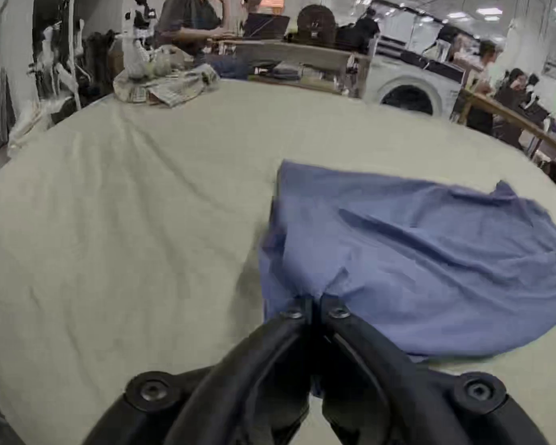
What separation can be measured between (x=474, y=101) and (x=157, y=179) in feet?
5.292

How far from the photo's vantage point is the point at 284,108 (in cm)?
57.5

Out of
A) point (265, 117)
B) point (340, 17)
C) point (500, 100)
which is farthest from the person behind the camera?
point (340, 17)

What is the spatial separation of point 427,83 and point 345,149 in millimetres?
1076

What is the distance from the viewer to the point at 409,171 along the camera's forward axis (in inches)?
15.06

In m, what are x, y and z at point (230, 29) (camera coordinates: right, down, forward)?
(-0.378, -1.278, 1.158)

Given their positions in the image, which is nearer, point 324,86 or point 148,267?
point 148,267

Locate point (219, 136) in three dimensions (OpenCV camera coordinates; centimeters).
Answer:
(-11.7, -16.2, 41.5)

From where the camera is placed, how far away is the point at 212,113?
50.3 centimetres

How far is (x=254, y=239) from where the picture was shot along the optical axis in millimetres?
249

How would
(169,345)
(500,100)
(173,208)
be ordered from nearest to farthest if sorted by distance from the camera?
1. (169,345)
2. (173,208)
3. (500,100)

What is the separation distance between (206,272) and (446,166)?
532mm

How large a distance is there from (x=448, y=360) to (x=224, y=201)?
0.974ft

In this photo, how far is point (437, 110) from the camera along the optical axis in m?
1.031

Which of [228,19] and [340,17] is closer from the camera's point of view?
[228,19]

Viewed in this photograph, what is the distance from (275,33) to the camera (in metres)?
1.035

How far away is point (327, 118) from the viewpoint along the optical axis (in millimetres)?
547

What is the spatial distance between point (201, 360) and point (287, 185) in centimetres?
22.8

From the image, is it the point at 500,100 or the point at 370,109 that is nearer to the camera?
the point at 370,109

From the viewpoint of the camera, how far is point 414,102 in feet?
3.467

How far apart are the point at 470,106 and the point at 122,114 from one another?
1.748 metres

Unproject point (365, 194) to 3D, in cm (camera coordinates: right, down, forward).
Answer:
(11.9, -3.8, 29.5)

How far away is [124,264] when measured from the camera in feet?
0.691
